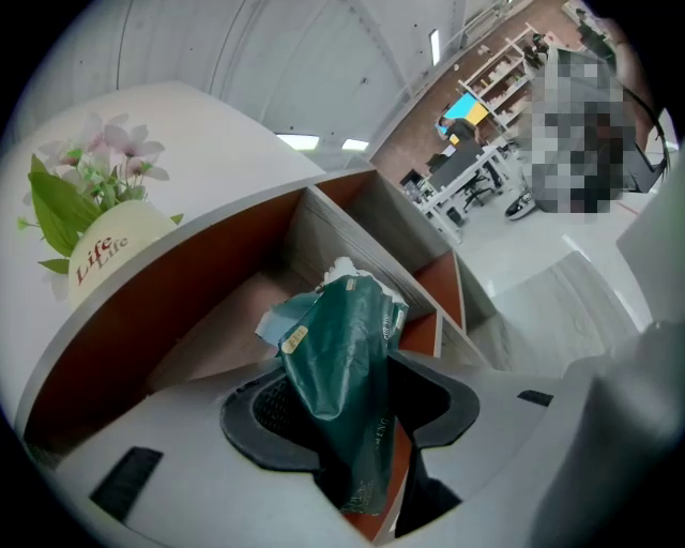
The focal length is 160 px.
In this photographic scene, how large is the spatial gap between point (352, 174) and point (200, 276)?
25.3 centimetres

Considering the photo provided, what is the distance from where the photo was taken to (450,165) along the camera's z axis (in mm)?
1603

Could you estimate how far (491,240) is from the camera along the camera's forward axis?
1.55m

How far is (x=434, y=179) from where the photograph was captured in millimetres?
1804

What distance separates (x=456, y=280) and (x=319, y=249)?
260 mm

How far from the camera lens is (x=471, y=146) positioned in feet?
4.44

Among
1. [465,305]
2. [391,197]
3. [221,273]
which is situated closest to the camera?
[221,273]

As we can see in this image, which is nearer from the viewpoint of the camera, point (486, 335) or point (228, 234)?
point (228, 234)

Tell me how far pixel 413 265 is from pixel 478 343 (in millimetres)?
314

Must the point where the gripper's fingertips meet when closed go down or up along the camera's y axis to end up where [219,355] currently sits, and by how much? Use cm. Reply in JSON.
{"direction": "down", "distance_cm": 4.0}

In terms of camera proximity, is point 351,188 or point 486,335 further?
point 486,335

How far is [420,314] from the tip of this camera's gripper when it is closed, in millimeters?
117

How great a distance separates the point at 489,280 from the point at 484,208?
1.70m

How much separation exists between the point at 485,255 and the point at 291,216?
2170mm

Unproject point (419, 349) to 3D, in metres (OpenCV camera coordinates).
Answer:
(0.080, 0.081, 0.156)

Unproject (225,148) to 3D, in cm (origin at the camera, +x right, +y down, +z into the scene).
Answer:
(-29.8, -31.7, 28.8)

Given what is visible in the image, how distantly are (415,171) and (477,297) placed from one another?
4.81m

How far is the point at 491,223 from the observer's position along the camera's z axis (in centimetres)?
171.5

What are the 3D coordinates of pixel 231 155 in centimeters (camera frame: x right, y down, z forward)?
(-27.0, -28.4, 28.8)

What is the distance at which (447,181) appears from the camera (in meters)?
1.71

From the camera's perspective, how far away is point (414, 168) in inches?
154.20

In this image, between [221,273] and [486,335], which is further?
[486,335]

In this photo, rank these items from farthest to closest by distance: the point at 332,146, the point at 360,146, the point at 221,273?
the point at 360,146 > the point at 332,146 > the point at 221,273

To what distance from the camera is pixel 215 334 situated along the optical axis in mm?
155

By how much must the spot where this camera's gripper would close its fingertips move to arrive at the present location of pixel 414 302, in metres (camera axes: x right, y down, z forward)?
(0.076, -0.020, 0.072)

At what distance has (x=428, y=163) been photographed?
8.522 ft

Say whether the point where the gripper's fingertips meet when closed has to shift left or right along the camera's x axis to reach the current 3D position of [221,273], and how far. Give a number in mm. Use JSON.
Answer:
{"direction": "left", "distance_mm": 129}
